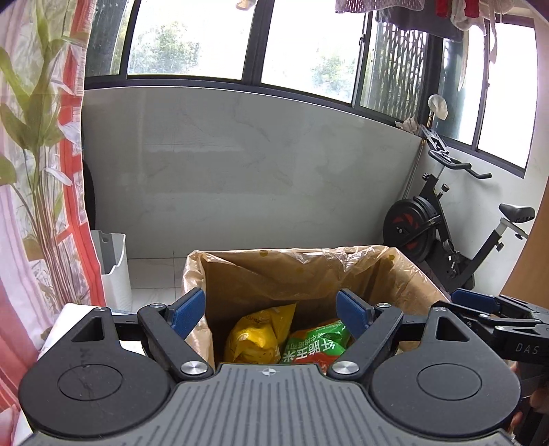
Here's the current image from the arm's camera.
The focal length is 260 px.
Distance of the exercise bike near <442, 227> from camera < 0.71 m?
Nope

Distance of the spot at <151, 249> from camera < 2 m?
Yep

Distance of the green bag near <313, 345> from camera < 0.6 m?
Yep

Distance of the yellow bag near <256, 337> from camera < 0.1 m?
Nope

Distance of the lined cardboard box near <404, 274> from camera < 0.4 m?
Yep

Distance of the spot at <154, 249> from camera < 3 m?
Yep

